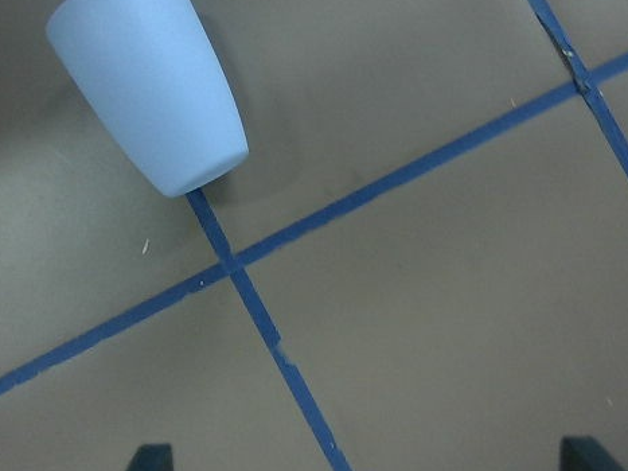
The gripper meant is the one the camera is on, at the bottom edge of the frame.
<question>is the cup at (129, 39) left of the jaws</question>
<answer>Yes.</answer>
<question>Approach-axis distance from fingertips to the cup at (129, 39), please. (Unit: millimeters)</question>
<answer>161 mm.</answer>
